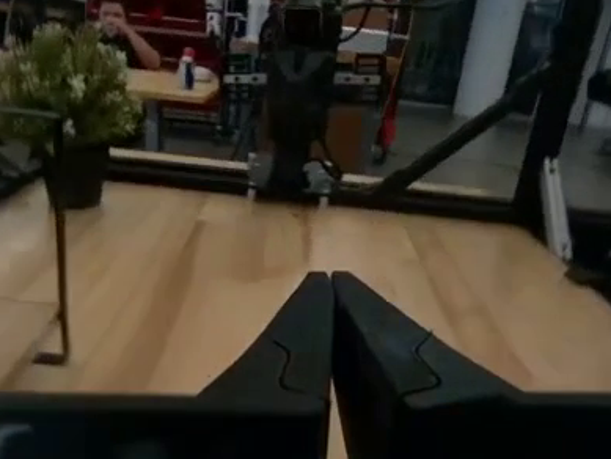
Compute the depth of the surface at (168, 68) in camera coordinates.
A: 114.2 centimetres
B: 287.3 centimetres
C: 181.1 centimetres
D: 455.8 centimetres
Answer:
B
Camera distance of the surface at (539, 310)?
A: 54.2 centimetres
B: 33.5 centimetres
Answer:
A
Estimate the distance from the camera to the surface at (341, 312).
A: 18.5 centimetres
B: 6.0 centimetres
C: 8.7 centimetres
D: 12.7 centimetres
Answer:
C
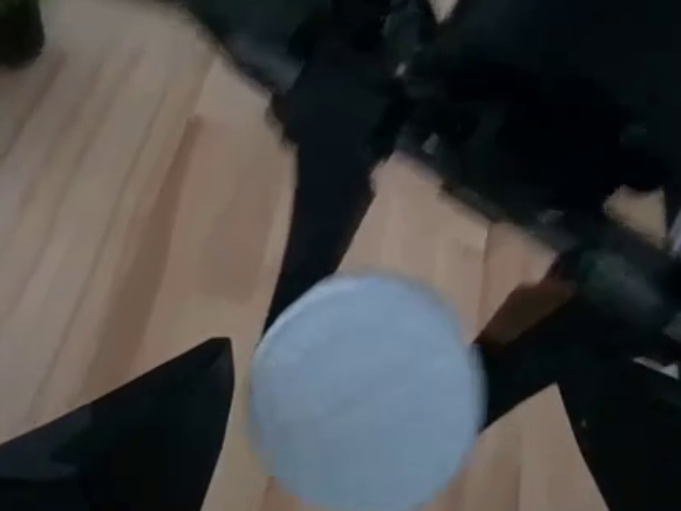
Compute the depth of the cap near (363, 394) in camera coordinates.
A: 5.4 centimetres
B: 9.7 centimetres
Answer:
B
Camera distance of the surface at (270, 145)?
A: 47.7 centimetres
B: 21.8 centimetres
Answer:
A
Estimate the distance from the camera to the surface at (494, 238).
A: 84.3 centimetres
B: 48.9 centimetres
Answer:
B
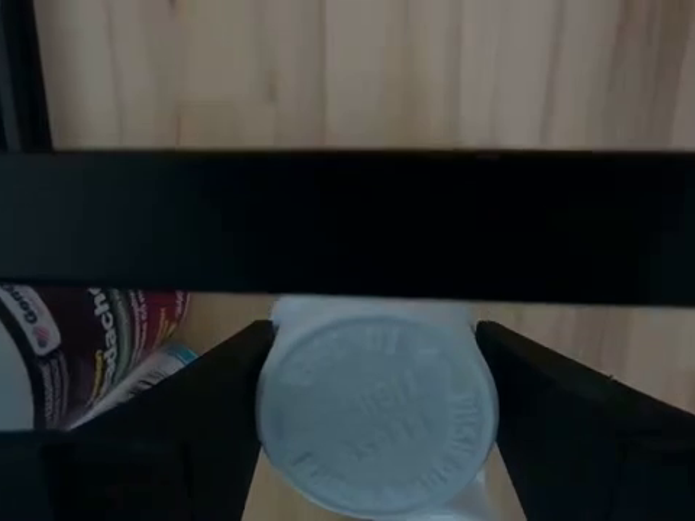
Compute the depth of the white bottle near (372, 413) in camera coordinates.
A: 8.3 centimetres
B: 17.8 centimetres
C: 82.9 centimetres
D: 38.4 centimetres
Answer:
A
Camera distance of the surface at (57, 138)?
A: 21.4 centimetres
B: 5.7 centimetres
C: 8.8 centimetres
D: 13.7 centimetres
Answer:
A
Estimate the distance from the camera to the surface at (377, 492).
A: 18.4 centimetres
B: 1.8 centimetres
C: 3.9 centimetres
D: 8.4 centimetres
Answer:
D
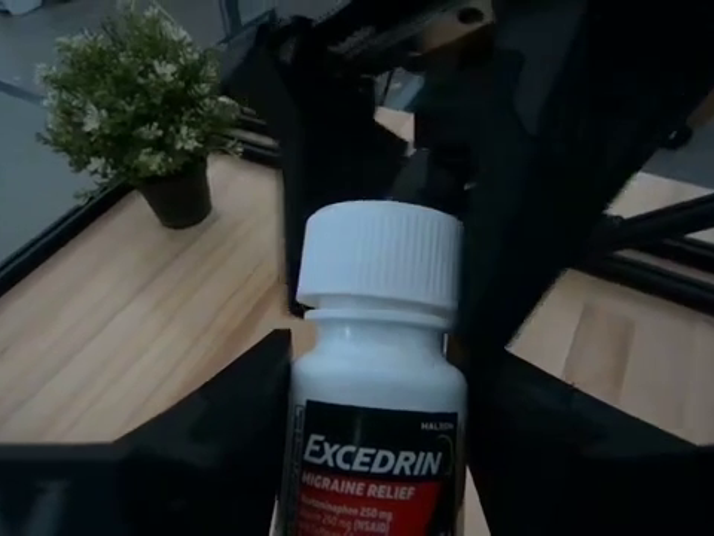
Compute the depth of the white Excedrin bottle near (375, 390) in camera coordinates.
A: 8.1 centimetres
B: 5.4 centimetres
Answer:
A
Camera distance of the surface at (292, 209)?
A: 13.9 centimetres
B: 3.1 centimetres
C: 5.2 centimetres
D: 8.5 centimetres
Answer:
A
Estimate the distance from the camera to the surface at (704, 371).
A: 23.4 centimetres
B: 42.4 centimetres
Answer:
B
